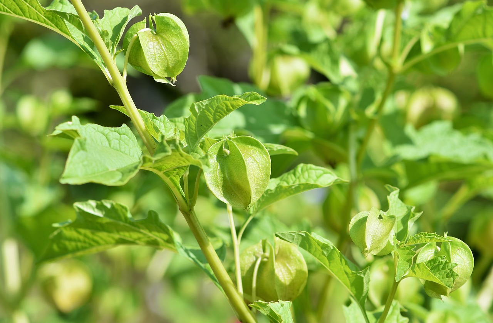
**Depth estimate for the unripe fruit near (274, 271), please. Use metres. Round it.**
Depth: 0.29m.

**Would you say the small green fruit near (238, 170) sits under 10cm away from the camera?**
No

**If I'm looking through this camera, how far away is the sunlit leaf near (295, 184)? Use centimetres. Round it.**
Looks like 30cm.

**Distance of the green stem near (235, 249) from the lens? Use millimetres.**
288mm.

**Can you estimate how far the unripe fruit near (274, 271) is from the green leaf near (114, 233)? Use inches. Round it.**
Straight line: 3in.

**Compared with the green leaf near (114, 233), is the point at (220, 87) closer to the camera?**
No

